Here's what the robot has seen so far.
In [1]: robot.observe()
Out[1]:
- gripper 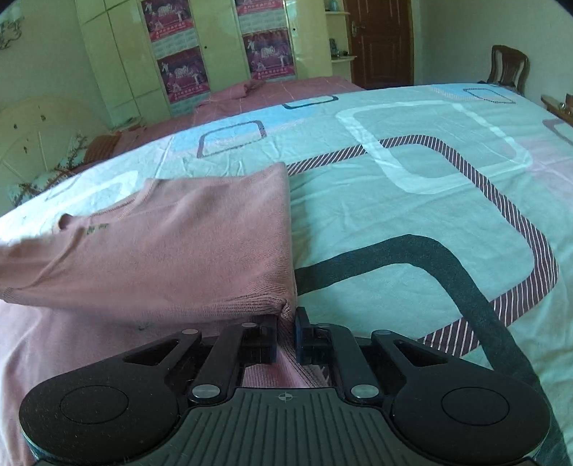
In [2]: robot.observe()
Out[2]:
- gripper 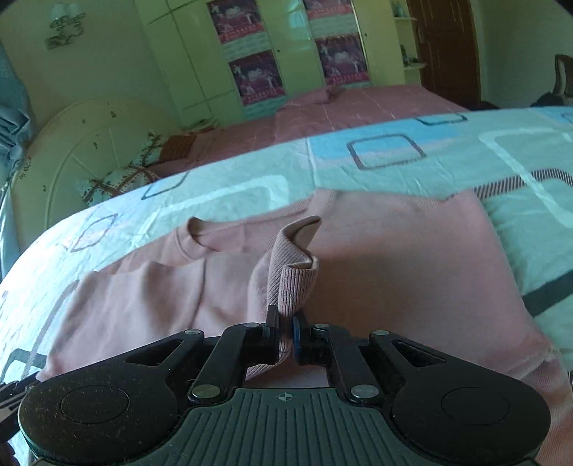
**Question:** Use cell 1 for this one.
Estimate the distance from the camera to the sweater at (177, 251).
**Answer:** 19.2 cm

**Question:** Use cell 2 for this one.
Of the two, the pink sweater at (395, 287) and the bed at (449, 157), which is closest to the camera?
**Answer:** the pink sweater

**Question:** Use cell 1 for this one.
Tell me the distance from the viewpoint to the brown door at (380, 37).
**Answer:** 230.9 cm

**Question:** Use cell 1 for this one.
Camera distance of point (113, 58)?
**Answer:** 163.1 cm

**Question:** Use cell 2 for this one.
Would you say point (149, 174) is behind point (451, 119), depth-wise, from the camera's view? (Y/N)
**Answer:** Y

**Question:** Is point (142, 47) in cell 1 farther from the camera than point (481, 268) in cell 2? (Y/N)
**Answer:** Y

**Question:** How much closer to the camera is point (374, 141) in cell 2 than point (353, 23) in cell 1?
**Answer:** 176.4 cm

